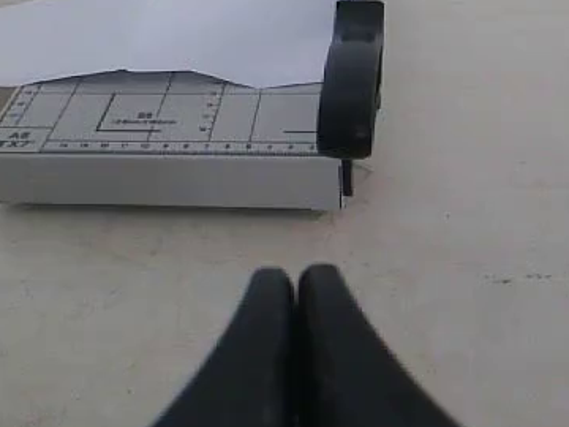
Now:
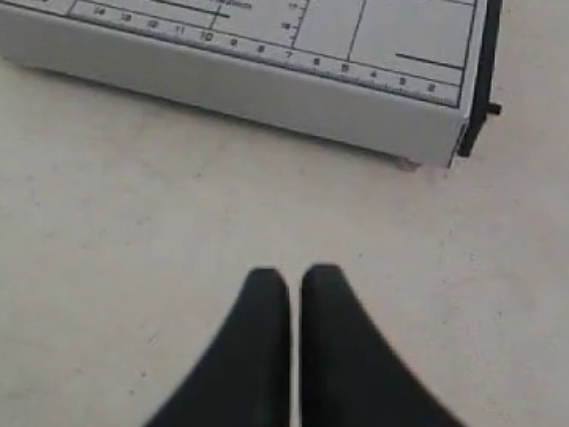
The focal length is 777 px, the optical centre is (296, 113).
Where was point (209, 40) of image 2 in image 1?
[147, 147]
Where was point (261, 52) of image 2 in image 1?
[186, 148]
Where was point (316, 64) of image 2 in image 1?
[228, 147]
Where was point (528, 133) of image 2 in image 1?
[399, 179]
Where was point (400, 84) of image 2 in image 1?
[289, 149]
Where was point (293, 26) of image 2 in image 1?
[207, 128]
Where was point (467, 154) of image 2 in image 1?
[350, 193]
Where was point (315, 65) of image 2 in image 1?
[226, 148]
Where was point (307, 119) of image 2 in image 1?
[229, 193]
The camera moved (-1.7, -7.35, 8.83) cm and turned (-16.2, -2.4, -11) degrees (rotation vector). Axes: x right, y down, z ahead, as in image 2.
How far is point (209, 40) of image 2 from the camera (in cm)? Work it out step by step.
Same point in image 1: (147, 147)
Lens distortion: small
Corrected for the turn = (147, 147) rotated by (16.2, 2.4, 11) degrees = (194, -102)
Shift in y = -102 - 40 = -142 px
Pixels from centre = -102 - 113 = -215 px
Depth = (focal length * move down - pixels from centre * move ahead) / shift = (777 * (-7.35) - (-215) * 8.83) / (-142) = (-5710.95 - (-1898.45)) / (-142) = -3812.5 / (-142) = 26.8 cm
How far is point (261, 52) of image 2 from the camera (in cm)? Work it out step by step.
Same point in image 1: (186, 148)
Lens distortion: small
Corrected for the turn = (186, 148) rotated by (16.2, 2.4, 11) degrees = (233, -93)
Shift in y = -93 - 52 = -145 px
Pixels from centre = -93 - 113 = -206 px
Depth = (focal length * move down - pixels from centre * move ahead) / shift = (777 * (-7.35) - (-206) * 8.83) / (-145) = (-5710.95 - (-1818.98)) / (-145) = -3891.97 / (-145) = 26.8 cm
